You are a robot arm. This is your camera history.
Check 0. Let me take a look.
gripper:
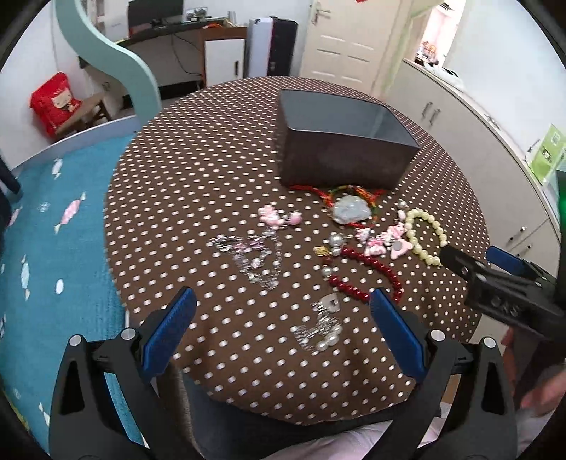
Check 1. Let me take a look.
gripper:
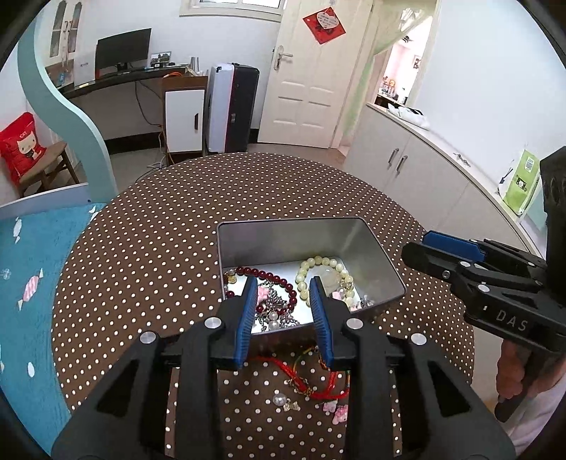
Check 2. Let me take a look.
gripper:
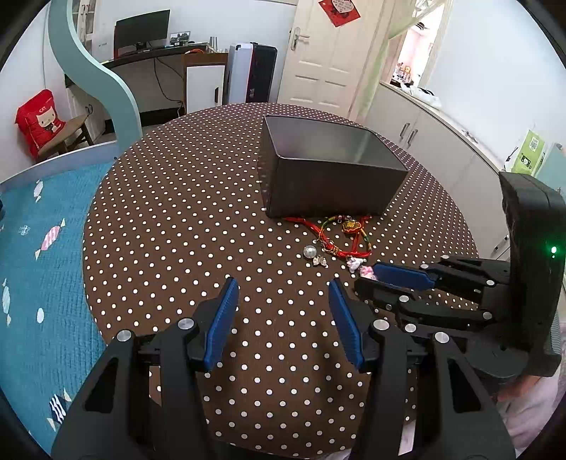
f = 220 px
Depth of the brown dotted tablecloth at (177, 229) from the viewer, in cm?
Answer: 18.2 centimetres
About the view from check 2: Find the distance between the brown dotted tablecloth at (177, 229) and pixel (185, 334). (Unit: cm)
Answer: 13.5 centimetres
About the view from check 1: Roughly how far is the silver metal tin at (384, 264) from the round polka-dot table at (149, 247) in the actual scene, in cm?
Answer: 24.8 centimetres
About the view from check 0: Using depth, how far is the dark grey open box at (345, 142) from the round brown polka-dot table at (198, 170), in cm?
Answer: 15.4 centimetres
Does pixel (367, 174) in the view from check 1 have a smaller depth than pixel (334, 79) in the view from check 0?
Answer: yes
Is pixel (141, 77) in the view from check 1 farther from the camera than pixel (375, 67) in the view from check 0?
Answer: no
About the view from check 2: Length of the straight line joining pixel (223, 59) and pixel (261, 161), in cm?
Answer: 141.2 centimetres
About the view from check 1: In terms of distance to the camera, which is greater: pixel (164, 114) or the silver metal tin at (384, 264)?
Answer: pixel (164, 114)
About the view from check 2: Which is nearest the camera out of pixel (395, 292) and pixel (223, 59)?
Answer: pixel (395, 292)
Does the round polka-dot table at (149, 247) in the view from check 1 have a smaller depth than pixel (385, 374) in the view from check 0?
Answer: no
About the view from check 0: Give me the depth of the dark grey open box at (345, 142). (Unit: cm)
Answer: 17.6 centimetres
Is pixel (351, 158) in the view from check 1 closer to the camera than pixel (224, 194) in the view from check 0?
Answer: no
